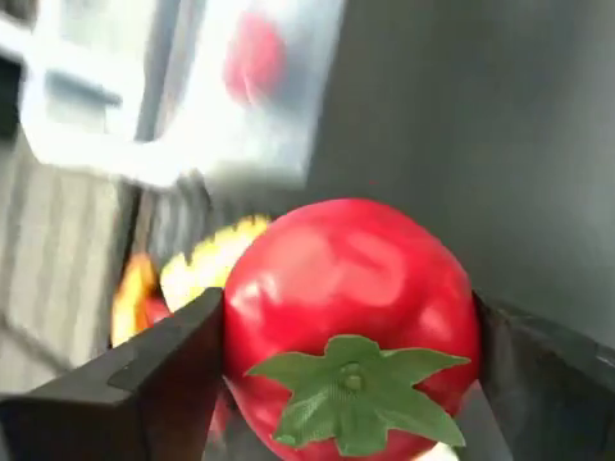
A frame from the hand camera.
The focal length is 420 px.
### Depth estimate for the tomato near [349, 337], please. Use m. No need to be exact. Tell me briefly.
It's about 0.08 metres away.

